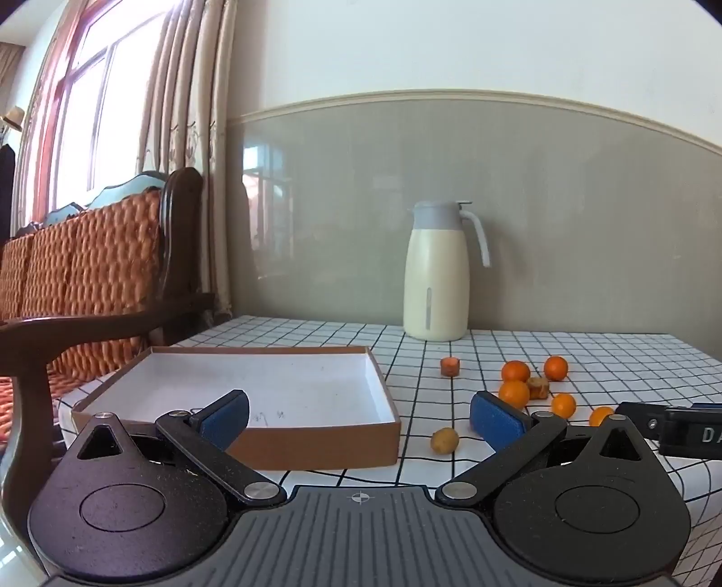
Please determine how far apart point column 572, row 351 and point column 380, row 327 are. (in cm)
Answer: Approximately 42.0 centimetres.
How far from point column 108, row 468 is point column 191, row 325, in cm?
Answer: Approximately 79.6 centimetres.
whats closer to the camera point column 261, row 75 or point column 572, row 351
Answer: Point column 572, row 351.
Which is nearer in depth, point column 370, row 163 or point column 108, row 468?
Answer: Point column 108, row 468.
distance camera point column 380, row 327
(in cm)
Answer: Approximately 76.6 centimetres.
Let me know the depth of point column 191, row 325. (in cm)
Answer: Approximately 76.4 centimetres.
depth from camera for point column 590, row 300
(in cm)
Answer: Approximately 70.7 centimetres.
